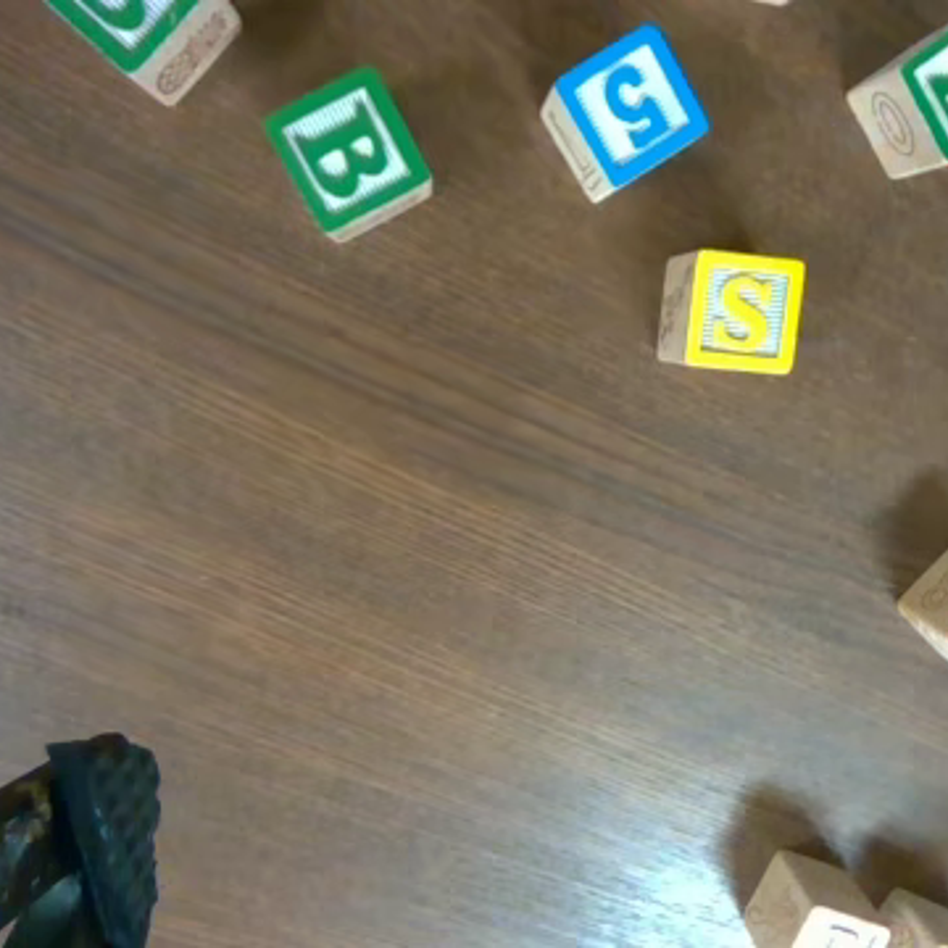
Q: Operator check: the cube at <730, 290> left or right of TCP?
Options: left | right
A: right
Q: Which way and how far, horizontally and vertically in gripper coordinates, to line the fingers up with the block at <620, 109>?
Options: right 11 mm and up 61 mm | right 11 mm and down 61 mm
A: right 11 mm and up 61 mm
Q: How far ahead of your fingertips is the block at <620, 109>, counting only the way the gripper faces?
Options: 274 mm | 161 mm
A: 161 mm
